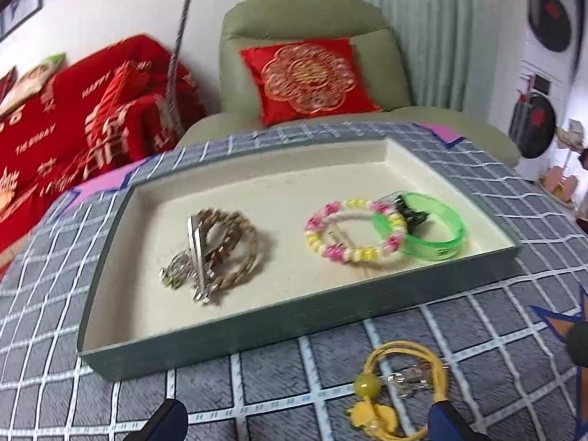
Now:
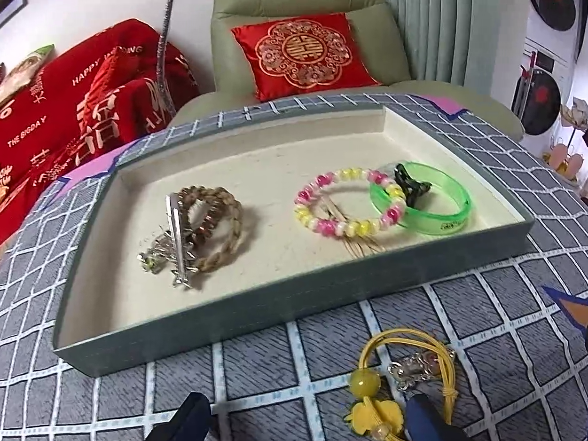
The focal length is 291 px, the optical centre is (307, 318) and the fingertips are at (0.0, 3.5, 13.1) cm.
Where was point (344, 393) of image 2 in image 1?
[350, 400]
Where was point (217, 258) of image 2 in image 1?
[235, 277]
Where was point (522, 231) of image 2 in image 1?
[512, 255]
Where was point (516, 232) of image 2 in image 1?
[506, 256]
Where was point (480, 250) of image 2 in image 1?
[472, 273]
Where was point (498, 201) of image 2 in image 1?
[491, 228]
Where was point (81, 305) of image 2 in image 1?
[103, 313]
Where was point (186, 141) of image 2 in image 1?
[200, 164]
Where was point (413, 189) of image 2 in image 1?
[412, 218]
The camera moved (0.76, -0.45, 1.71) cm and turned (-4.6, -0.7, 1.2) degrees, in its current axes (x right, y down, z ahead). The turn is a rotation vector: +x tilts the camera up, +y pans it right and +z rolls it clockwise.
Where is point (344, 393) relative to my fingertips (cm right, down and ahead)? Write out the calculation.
Same point in image 1: (350, 400)
Lens distortion: small
Without the rotation = (350, 400) rotated by (4.6, 0.7, -1.2) degrees = (354, 374)
Parallax in y = 374 − 393 = -19 px
Pixels from centre = 374 − 318 = 56 px
Depth = (focal length × move down − pixels from centre × move ahead) ÷ parallax = (291 × (-0.45) − 56 × 1.71) ÷ (-19) = (-130.95 − 95.76) ÷ (-19) = -226.71 ÷ (-19) = 11.9 cm
Right of the camera = (x − centre x) × depth ÷ focal length = (344 − 307) × 11.9 ÷ 291 = 1.5 cm
Down from the camera = (y − centre y) × depth ÷ focal length = (393 − 318) × 11.9 ÷ 291 = 3.1 cm
From the fingertips = (right, down, depth) − fingertips = (1.5, 3.1, 11.9) − (0.0, 3.5, 13.1) = (1.5, -0.4, -1.2) cm
Would closing now pinch that exact spot? yes
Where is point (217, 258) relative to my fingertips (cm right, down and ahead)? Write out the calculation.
Same point in image 1: (235, 277)
Lens distortion: too large to triangulate
Depth by eye ≈ 16.1 cm
Right of the camera ≈ -5.2 cm
Down from the camera ≈ -3.5 cm
From the fingertips = (right, down, depth) − fingertips = (-5.2, -3.5, 16.1) − (0.0, 3.5, 13.1) = (-5.2, -7.0, 3.0) cm
Would closing now pinch that exact spot? no
